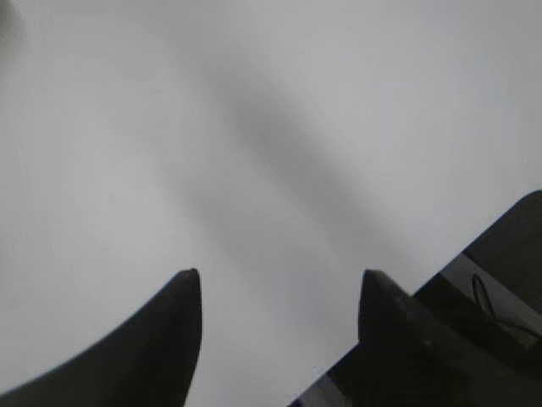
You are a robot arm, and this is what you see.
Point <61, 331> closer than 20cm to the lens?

no

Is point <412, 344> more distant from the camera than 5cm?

yes

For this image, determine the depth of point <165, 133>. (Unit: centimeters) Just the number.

32.3

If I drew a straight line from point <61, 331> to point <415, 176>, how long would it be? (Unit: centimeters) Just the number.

30.7

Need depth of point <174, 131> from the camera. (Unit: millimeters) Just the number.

324

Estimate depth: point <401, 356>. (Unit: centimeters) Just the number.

8.7

